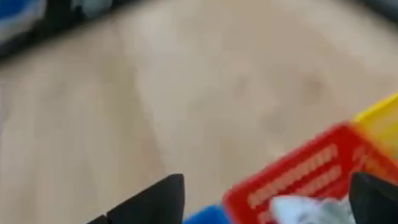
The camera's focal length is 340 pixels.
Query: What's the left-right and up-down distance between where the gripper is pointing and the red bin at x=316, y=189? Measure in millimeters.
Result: right 56 / down 83
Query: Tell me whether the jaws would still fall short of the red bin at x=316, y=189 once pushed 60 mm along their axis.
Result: yep
